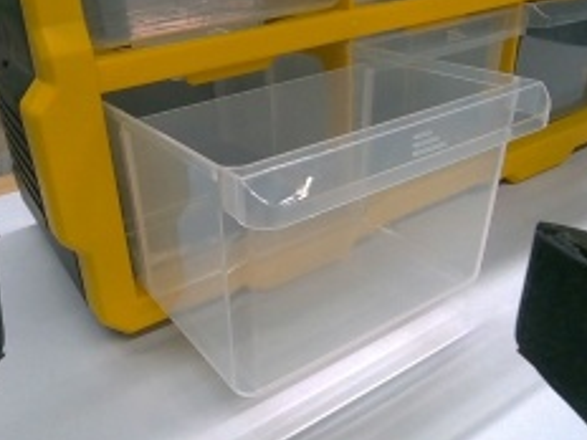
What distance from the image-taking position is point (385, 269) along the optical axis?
0.647 ft

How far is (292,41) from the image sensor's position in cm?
22.9

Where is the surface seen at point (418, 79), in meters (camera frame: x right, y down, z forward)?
(0.048, -0.055, 0.226)

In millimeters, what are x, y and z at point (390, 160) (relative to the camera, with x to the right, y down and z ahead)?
(25, -16, 153)

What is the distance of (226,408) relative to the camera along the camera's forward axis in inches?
7.96

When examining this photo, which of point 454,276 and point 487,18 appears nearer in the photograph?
point 454,276

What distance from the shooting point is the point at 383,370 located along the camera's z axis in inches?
8.71

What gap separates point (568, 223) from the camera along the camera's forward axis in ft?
1.060

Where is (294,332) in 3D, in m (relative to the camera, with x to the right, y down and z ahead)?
(0.000, 0.036, 0.181)

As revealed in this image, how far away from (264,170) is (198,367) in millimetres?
118

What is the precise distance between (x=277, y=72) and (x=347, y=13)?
40 mm

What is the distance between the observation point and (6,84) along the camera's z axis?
23.0 centimetres

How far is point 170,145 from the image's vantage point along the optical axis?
154 millimetres

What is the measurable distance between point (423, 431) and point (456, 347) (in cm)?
4.8

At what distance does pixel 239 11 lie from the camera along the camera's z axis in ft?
0.705

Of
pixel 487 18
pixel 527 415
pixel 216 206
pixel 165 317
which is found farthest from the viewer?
pixel 487 18

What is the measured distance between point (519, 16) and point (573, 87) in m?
0.107

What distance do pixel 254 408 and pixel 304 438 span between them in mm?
22

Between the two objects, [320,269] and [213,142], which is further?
[213,142]

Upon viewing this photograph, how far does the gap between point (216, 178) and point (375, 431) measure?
0.112 m

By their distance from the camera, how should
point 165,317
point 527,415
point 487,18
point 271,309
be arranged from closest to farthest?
point 271,309, point 527,415, point 165,317, point 487,18

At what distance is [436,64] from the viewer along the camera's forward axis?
0.220m

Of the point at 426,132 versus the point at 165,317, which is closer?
the point at 426,132
